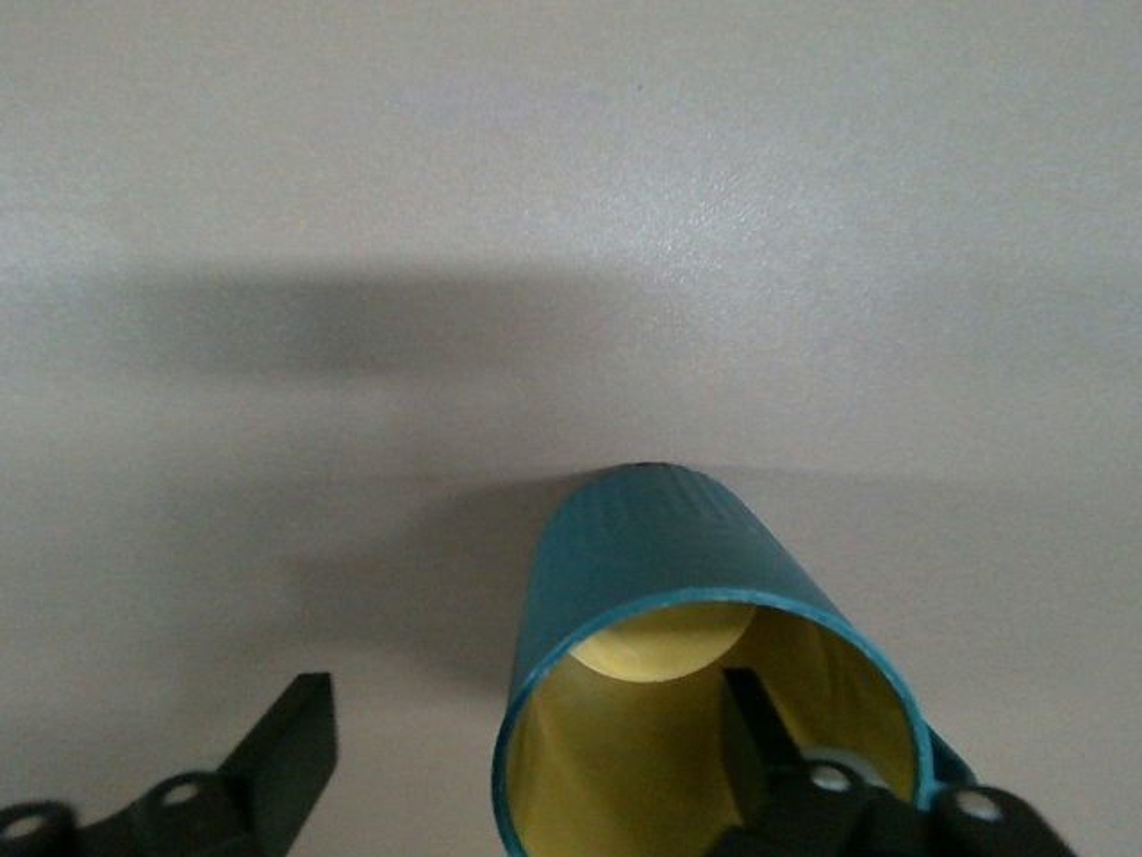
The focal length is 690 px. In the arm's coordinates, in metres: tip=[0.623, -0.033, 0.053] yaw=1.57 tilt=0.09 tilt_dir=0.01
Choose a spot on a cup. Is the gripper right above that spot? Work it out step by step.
Cup: at (687, 670)
Spot straight below the gripper: (530, 682)
Error right in the image ≈ 0.048 m
Error up in the image ≈ -0.032 m
Image right, in the arm's axes = (cos(yaw), sin(yaw)) = (cos(1.57), sin(1.57)) = (0.001, 1.000)
Image up, in the arm's axes = (-sin(yaw), cos(yaw)) = (-1.000, 0.001)
Move = error right * image right + error up * image up = 0.048 * (0.001, 1.000) + (-0.032) * (-1.000, 0.001) = (0.032, 0.048) m
New position = tip + move = (0.623, -0.033) + (0.032, 0.048) = (0.655, 0.015) m
Distance to move = sqrt(0.032^2 + 0.048^2) = 0.058 m
Lined up (within 0.02 m)? 0.058 >= 0.02, so no
